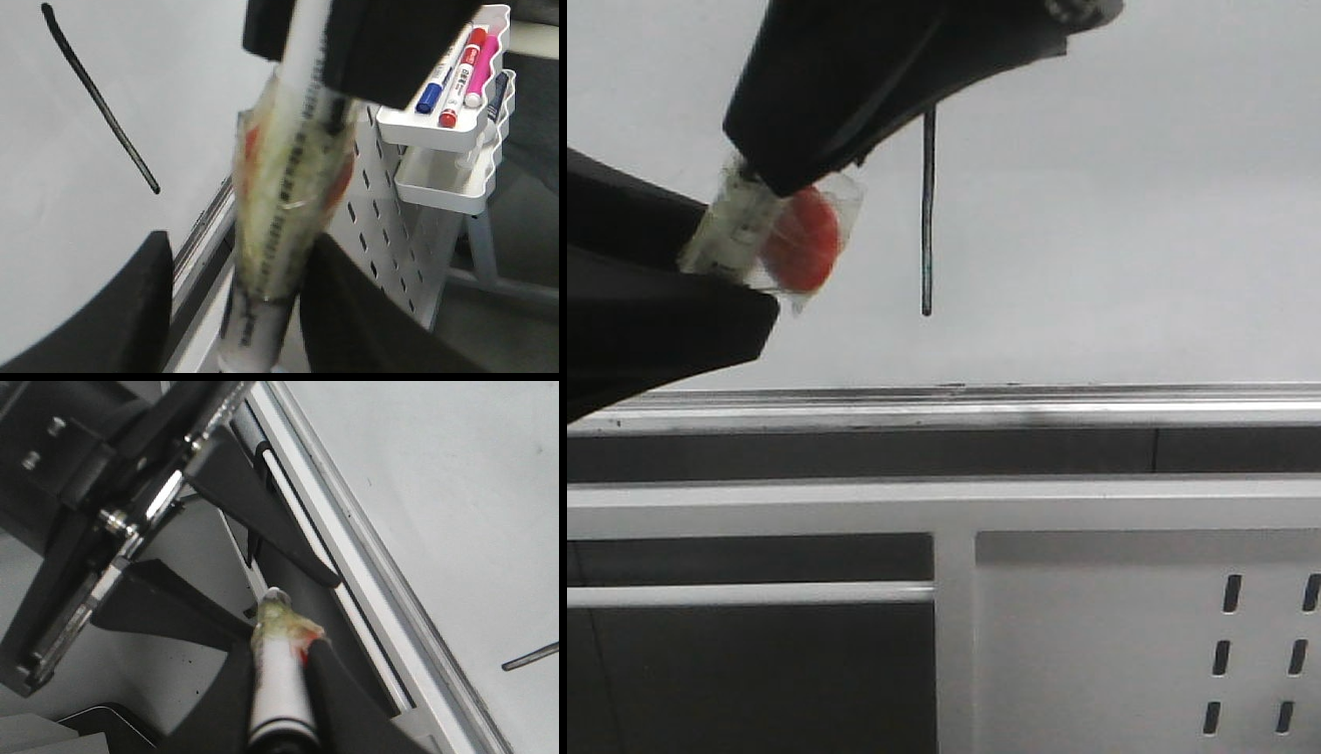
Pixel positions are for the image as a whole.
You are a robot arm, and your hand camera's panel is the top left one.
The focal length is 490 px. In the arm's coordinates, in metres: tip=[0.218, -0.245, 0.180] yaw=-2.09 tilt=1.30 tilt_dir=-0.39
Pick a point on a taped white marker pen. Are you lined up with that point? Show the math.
Taped white marker pen: at (284, 208)
Going straight down, the gripper lands at: (236, 266)
Error right in the picture ≈ 0.018 m
Error up in the picture ≈ -0.003 m
Picture right, in the arm's axes = (cos(yaw), sin(yaw)) = (cos(-2.09), sin(-2.09)) = (-0.496, -0.868)
Picture up, in the arm's axes = (-sin(yaw), cos(yaw)) = (0.868, -0.496)
Move = error right · picture right + error up · picture up = 0.018 · (-0.496, -0.868) + (-0.003) · (0.868, -0.496) = (-0.012, -0.014) m
New position = tip + move = (0.218, -0.245) + (-0.012, -0.014) = (0.206, -0.259) m
Length of the move = √((-0.012)² + (-0.014)²) = 0.018 m
Lined up (within 0.02 m)? 0.018 < 0.02, so yes
